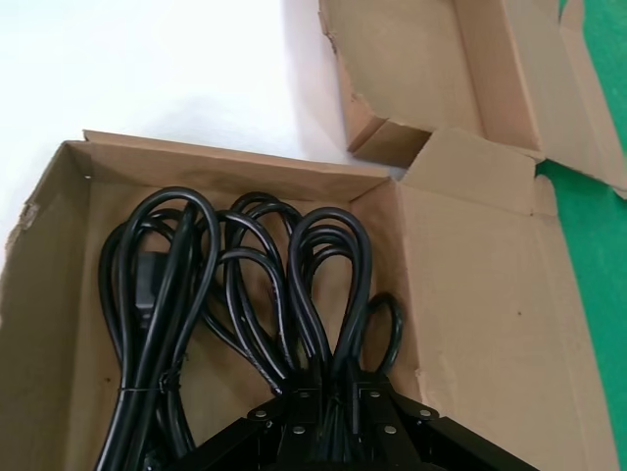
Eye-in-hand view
Tell me the distance between the camera and pixel x=437, y=105. Give it in inches.
approx. 14.9 inches
Estimate the distance from the camera to pixel x=84, y=441. Give it in inches.
approx. 7.5 inches
What distance is pixel x=459, y=388 from the camera at? Give it in inches.
approx. 9.5 inches
